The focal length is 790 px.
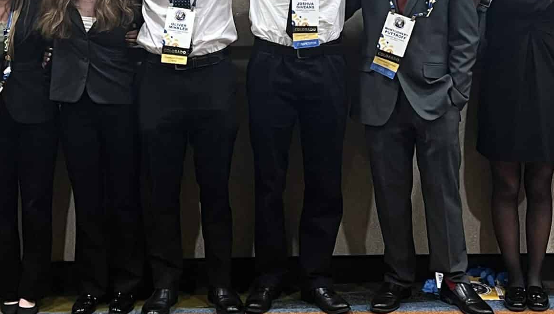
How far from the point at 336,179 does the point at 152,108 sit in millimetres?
805

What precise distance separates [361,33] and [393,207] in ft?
2.74

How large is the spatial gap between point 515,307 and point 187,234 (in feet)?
4.96

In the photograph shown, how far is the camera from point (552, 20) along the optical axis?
3235 mm

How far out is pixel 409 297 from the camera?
11.4 feet

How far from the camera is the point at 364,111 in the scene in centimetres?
321

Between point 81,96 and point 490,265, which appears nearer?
point 81,96

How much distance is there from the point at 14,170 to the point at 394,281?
5.43 feet

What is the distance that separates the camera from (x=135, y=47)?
3.21 meters

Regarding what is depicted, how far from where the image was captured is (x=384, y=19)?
124 inches

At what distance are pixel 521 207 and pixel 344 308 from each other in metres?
1.05

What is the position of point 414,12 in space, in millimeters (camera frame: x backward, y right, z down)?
(-3111, 551, -580)

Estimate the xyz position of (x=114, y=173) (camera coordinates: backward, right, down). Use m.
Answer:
(-3.25, -0.66, 0.06)

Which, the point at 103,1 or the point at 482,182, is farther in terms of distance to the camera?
the point at 482,182

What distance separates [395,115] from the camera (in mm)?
3189

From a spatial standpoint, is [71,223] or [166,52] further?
[71,223]

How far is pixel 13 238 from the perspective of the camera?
11.1 feet

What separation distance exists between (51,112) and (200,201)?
0.75m

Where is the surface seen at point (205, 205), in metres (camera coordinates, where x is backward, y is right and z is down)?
(-3.27, -0.29, 0.20)

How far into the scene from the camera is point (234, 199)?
12.2ft

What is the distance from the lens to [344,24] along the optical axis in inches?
138
